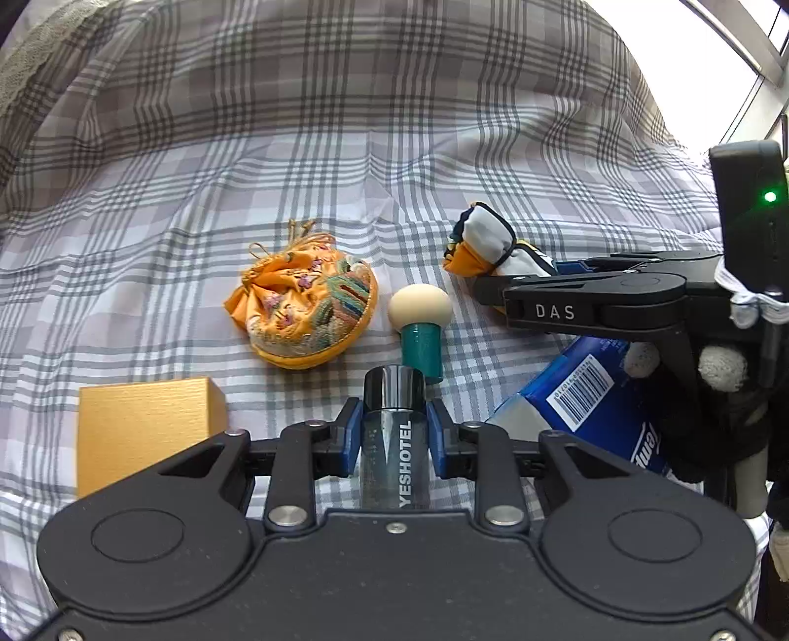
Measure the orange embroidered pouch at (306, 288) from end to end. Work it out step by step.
True size ~ 7.6 cm
Endpoints: (255, 352), (338, 249)
Size in the image = sqrt((338 - 255)**2 + (352 - 249)**2) = 132 px
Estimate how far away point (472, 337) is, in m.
0.242
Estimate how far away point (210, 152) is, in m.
0.320
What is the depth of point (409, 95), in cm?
35.2
